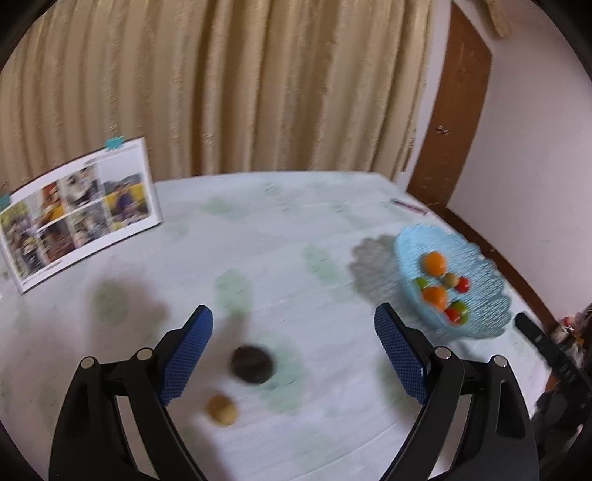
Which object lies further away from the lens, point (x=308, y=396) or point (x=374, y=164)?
point (x=374, y=164)
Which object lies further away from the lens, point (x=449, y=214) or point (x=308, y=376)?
point (x=449, y=214)
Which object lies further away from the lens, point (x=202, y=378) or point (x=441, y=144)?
point (x=441, y=144)
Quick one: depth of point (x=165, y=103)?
approx. 51.1cm
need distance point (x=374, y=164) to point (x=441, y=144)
approx. 95.3cm
